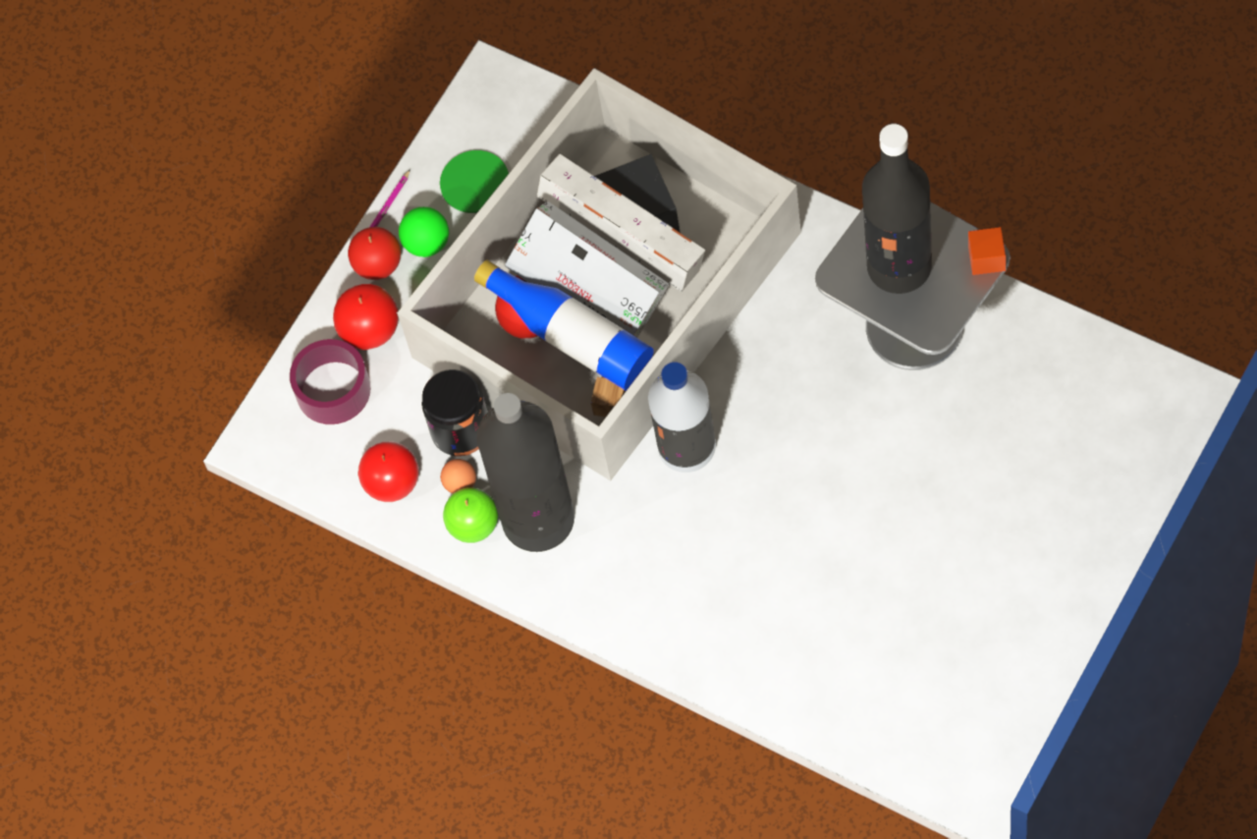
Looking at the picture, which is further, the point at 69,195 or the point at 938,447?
the point at 69,195

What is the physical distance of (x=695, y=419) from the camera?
4.196m

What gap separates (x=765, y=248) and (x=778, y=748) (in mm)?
613

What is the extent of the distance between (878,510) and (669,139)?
1.756ft

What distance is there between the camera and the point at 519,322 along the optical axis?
4.349m

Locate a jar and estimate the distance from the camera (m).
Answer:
(453,412), 4.265 m

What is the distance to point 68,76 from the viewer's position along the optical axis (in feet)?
18.597

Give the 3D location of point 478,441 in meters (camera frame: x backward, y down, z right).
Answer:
(-4.093, 0.025, -0.169)

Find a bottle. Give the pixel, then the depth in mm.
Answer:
(525, 474), 4090 mm

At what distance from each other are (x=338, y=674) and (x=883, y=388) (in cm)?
118.8

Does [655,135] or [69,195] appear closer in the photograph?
[655,135]

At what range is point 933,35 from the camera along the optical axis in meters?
5.561

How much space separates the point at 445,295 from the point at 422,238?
0.092m

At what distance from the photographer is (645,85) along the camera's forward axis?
556.8 cm

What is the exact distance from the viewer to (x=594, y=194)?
434.2 cm

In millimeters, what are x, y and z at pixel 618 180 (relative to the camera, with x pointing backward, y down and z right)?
(-4404, -290, -13)

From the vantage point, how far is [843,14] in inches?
220.16

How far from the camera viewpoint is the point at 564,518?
13.932ft

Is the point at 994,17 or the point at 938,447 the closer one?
the point at 938,447
